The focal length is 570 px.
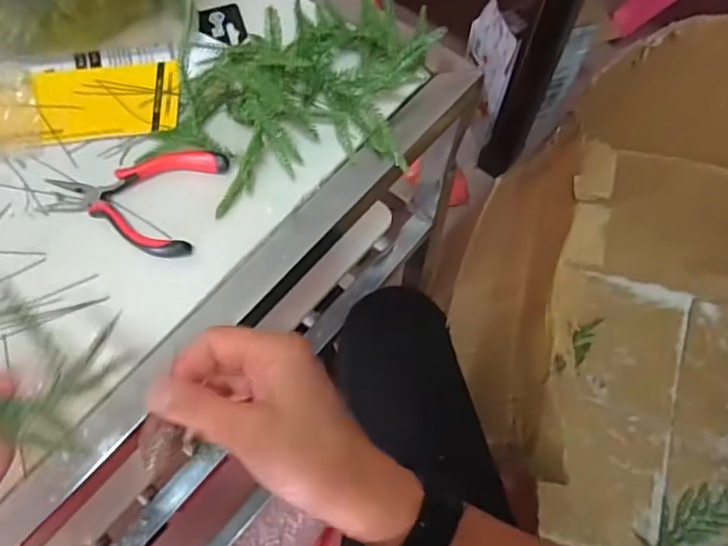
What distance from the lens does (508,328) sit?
0.754 m

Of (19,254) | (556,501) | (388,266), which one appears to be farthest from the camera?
(556,501)

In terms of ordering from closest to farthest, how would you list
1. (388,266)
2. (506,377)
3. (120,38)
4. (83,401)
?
(83,401)
(120,38)
(388,266)
(506,377)

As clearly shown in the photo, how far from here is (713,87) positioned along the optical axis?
3.257 feet

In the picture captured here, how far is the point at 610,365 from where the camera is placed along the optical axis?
1.169 metres

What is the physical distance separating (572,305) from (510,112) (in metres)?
0.519

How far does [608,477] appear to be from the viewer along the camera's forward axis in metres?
1.079

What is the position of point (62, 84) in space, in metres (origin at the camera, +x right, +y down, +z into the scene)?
(-0.252, -0.158, 0.463)

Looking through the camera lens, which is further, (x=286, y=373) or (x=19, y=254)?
(x=19, y=254)

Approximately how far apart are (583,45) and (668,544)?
913mm

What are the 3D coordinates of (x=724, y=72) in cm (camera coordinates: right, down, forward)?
(57.7, -32.2, 97.0)

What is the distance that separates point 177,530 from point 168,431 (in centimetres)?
91.7

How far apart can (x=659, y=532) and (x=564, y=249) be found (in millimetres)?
606

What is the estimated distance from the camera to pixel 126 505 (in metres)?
0.533

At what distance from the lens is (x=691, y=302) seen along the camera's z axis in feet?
3.891

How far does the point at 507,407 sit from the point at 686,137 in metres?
0.674

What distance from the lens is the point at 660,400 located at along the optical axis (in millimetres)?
1118

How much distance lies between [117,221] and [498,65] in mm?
931

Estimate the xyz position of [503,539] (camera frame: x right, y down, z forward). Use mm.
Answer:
(68, 131, 289)

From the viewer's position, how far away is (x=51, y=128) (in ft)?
1.471

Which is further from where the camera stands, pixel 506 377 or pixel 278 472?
pixel 506 377

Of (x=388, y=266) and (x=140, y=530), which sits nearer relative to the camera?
(x=140, y=530)

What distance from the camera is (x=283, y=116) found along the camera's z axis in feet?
1.424
